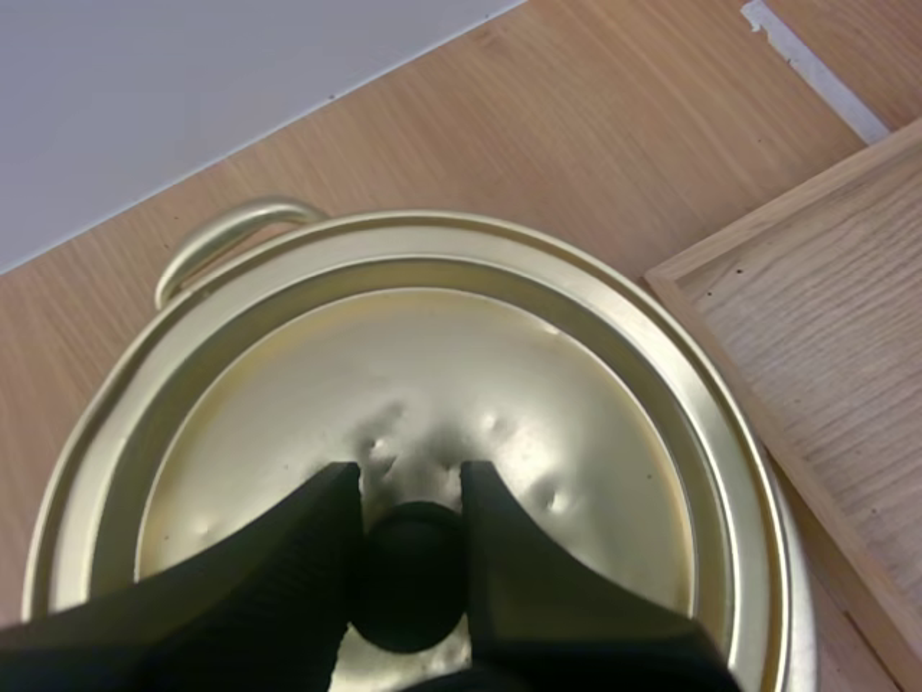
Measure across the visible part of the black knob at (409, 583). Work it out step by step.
Physical size ~ 2.9 cm
Opposite edges: (409, 502), (409, 653)
Size in pixels = 653 - 502 = 151 px
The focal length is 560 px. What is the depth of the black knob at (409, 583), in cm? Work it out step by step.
Distance from the camera = focal length * physical size / size in pixels = 560 * 2.9 / 151 = 10.8 cm
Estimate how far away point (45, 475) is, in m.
0.21
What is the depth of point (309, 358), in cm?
14.2
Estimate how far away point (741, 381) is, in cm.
19.5
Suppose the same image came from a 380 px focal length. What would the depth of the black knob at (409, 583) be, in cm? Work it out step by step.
Distance from the camera = focal length * physical size / size in pixels = 380 * 2.9 / 151 = 7.3 cm
